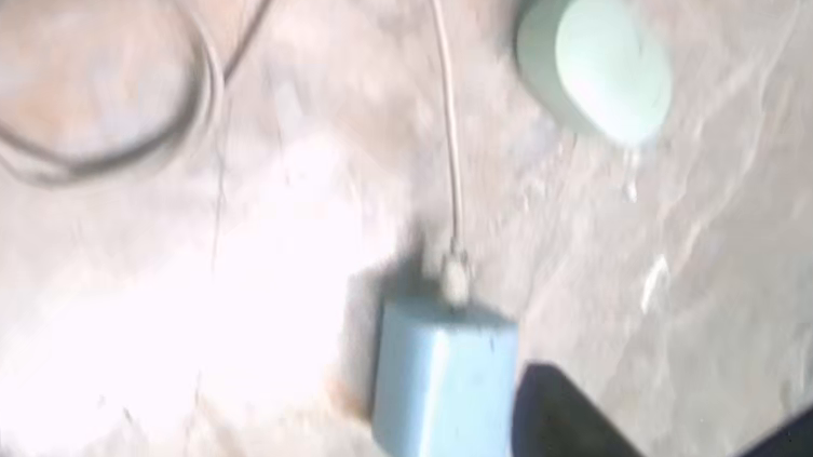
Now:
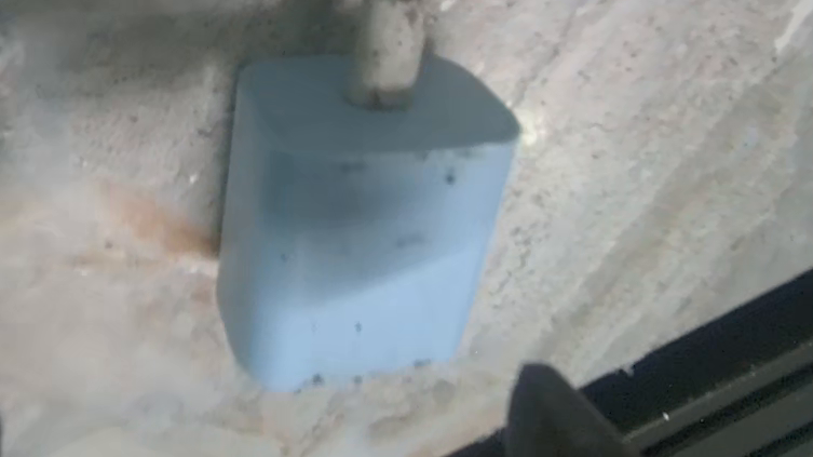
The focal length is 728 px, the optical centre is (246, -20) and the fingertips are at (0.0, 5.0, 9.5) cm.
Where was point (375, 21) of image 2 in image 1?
[448, 271]
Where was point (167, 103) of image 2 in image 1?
[349, 321]
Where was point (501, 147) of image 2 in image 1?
[513, 331]
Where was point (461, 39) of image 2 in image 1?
[483, 289]
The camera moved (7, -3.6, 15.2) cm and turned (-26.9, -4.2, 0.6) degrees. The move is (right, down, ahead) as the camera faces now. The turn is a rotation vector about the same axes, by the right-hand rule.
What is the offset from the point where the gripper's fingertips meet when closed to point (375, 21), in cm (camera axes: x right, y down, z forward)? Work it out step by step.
Match in image 1: (448, 271)
Lens distortion: small
Without the rotation = (448, 271) rotated by (26.9, 4.2, -0.6) degrees = (493, -85)
Shift in x = 493 - 375 = 118 px
Pixels from centre = 493 - 246 = 247 px
Depth = (focal length × move right - pixels from centre × move ahead) / shift = (728 × 7 - 247 × 15.2) / 118 = (5096 - 3754.4) / 118 = 1341.6 / 118 = 11.4 cm
Right of the camera = (x - centre x) × depth / focal length = (375 - 246) × 11.4 / 728 = 2.0 cm
Down from the camera = (y - centre y) × depth / focal length = (21 - (-20)) × 11.4 / 728 = 0.6 cm
Offset = (right, down, depth) - fingertips = (2.0, 0.6, 11.4) - (0.0, 5.0, 9.5) = (2.0, -4.4, 1.9) cm
Between the fingers? no
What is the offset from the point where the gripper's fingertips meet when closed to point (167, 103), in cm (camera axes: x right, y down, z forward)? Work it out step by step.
Match in image 1: (349, 321)
Lens distortion: small
Without the rotation = (349, 321) rotated by (26.9, 4.2, -0.6) degrees = (394, -43)
Shift in x = 394 - 167 = 227 px
Pixels from centre = 394 - 246 = 148 px
Depth = (focal length × move right - pixels from centre × move ahead) / shift = (728 × 7 - 148 × 15.2) / 227 = (5096 - 2249.6) / 227 = 2846.4 / 227 = 12.5 cm
Right of the camera = (x - centre x) × depth / focal length = (167 - 246) × 12.5 / 728 = -1.4 cm
Down from the camera = (y - centre y) × depth / focal length = (103 - (-20)) × 12.5 / 728 = 2.1 cm
Offset = (right, down, depth) - fingertips = (-1.4, 2.1, 12.5) - (0.0, 5.0, 9.5) = (-1.4, -2.9, 3.0) cm
Between the fingers? no
